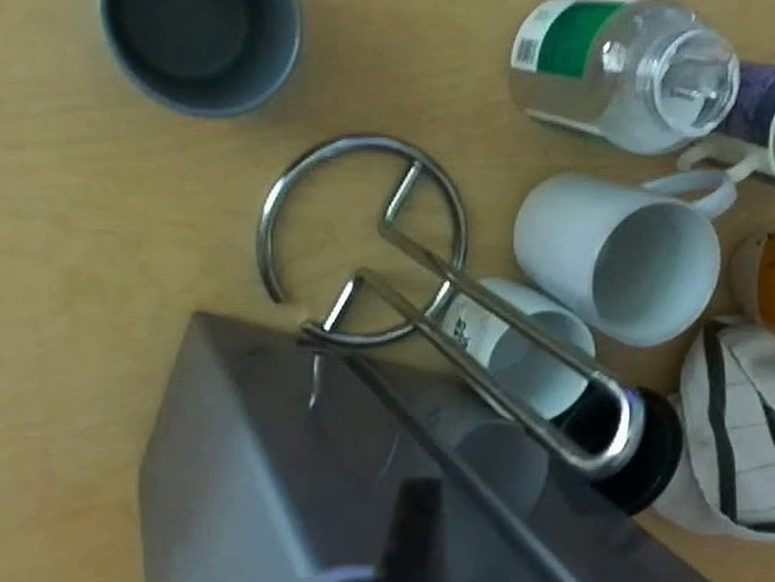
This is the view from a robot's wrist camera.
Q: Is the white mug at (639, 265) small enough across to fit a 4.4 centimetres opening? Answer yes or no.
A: No
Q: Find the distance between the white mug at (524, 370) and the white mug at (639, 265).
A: Between the white mug at (524, 370) and the white mug at (639, 265), the distance is 10.3 centimetres.
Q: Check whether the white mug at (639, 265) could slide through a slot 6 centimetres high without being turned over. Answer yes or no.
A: No
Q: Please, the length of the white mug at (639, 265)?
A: From one end to the other, the white mug at (639, 265) is roughly 13.0 centimetres.
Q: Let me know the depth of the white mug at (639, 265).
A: From where the picture was taken, the white mug at (639, 265) is about 61.2 centimetres away.
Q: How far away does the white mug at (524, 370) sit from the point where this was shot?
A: From the viewpoint of this photo, the white mug at (524, 370) is 61.0 centimetres away.
